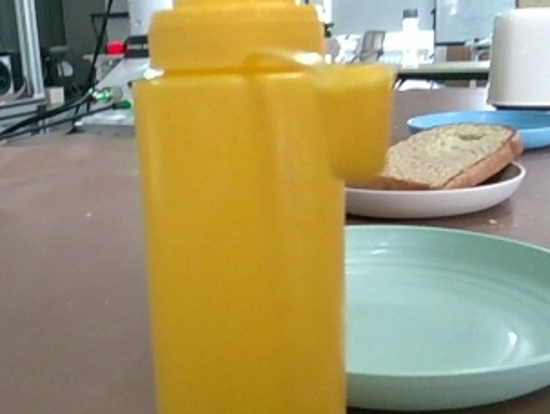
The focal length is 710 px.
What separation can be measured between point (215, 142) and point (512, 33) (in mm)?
1105

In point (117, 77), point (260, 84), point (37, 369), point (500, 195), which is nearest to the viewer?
point (260, 84)

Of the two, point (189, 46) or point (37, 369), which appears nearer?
point (189, 46)

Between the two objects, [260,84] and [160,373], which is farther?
[160,373]

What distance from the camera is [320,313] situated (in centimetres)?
15.5

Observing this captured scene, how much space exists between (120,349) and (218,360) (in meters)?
0.198

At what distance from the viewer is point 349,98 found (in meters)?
0.141

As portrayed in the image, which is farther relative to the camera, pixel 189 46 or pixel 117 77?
pixel 117 77

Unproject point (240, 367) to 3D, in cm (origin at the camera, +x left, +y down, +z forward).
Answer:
(0.8, 3.5, 15.0)

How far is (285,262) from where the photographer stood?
0.145 metres

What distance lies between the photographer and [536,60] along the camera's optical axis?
1.129 meters

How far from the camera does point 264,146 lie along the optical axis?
0.137 metres

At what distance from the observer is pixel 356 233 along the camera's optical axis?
432mm

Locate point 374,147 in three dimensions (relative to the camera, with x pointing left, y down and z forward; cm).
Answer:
(-2.0, -1.2, 14.5)

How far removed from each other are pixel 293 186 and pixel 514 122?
2.807 ft

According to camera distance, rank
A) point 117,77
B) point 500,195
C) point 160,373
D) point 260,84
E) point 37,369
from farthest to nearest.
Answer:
point 117,77
point 500,195
point 37,369
point 160,373
point 260,84

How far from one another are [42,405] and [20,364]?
44 mm

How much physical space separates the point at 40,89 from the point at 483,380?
7.128 ft

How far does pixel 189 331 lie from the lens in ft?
0.493

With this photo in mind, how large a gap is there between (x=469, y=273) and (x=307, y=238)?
0.269 meters

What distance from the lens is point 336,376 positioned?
0.544 feet

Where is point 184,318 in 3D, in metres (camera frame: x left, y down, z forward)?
(0.020, 0.024, 0.150)

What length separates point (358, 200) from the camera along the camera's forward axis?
543 millimetres
